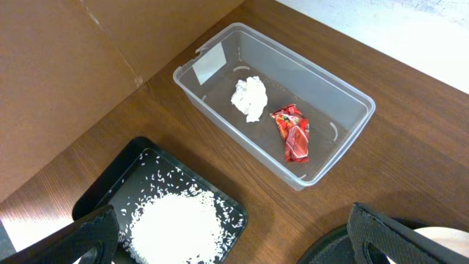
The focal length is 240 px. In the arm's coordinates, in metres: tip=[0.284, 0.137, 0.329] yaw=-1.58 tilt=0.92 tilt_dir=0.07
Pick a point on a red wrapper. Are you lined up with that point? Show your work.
Red wrapper: at (292, 122)
Where the gripper would land if it went straight down: (255, 243)
Offset right in the image ≈ 0.074 m
Offset up in the image ≈ 0.204 m
Image right, in the arm's axes = (cos(yaw), sin(yaw)) = (cos(-1.58), sin(-1.58)) = (-0.009, -1.000)
Image up, in the arm's axes = (-sin(yaw), cos(yaw)) = (1.000, -0.009)
Move = offset right · image right + offset up · image up = 0.074 · (-0.009, -1.000) + 0.204 · (1.000, -0.009) = (0.203, -0.076) m
Target = tip + move = (0.284, 0.137) + (0.203, -0.076) = (0.487, 0.061) m
Distance to move = √(0.203² + (-0.076)²) = 0.217 m
Lined up (within 0.02 m)? 0.217 ≥ 0.02, so no
